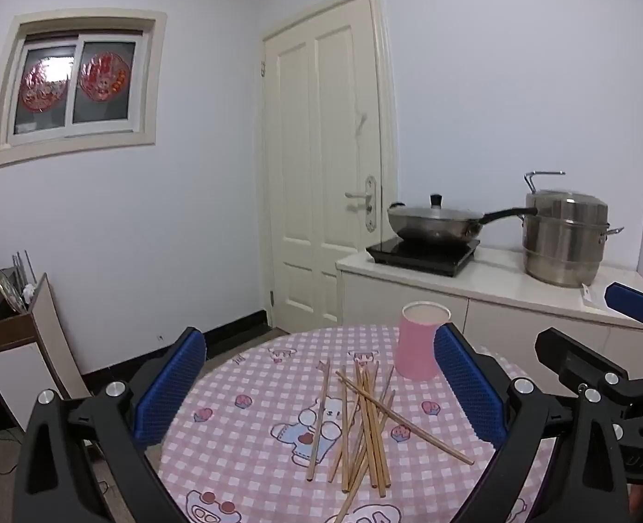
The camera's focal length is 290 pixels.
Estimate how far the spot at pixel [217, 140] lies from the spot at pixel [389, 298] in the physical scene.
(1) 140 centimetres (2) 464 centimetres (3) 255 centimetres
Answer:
(1) 140 centimetres
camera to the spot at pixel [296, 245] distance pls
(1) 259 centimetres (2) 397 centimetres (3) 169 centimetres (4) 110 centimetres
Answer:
(3) 169 centimetres
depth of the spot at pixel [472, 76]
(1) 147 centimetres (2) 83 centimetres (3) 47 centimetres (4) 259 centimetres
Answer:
(2) 83 centimetres
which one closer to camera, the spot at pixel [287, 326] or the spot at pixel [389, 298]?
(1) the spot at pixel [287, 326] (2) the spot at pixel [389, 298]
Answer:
(2) the spot at pixel [389, 298]
